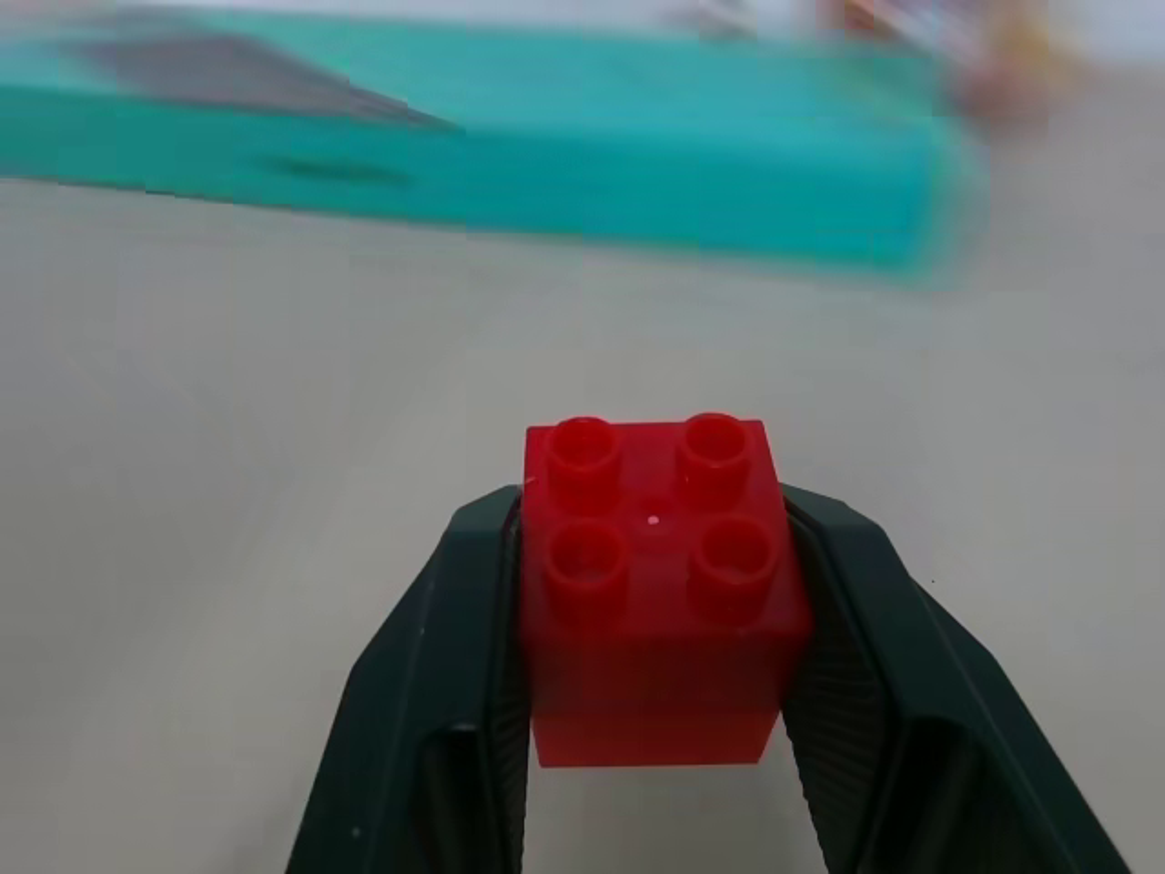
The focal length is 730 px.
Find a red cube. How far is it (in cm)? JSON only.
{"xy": [668, 619], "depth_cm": 7.0}
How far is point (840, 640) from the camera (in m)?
0.065
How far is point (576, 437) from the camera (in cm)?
8.2
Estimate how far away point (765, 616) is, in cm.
7.1
